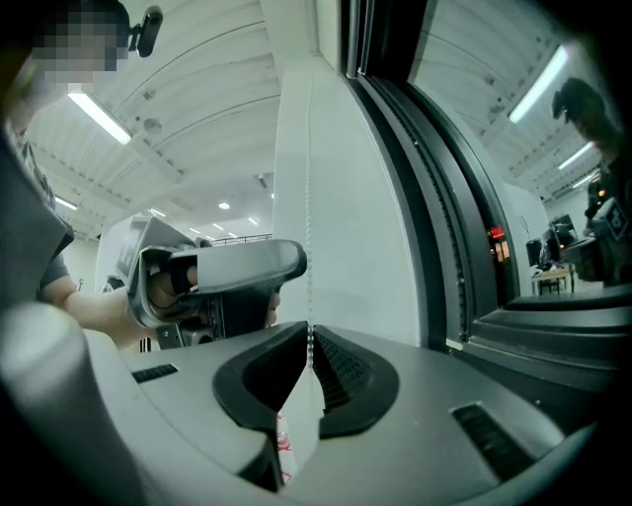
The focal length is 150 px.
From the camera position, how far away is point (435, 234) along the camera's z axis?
7.97 inches

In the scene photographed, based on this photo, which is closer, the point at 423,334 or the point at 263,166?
the point at 423,334

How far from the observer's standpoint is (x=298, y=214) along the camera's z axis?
0.266 meters

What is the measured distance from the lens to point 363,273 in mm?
231

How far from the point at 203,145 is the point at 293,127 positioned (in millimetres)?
1909

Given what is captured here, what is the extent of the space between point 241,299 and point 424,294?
0.844 feet

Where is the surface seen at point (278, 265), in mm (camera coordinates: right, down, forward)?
(-25, 11, 110)

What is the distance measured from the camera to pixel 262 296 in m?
0.125

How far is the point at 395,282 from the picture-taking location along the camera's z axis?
217 millimetres

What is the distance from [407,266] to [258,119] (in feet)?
6.129

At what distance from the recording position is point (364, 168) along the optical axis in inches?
11.15

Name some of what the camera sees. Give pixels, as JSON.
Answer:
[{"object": "chain", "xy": [308, 246]}]

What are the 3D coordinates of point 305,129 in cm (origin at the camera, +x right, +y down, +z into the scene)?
(-1.7, -30.9, 31.8)

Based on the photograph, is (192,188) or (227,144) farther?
(192,188)

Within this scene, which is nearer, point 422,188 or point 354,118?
point 422,188

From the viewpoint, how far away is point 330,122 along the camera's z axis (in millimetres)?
327

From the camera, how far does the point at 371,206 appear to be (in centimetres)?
26.0

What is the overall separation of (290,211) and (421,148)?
273 millimetres
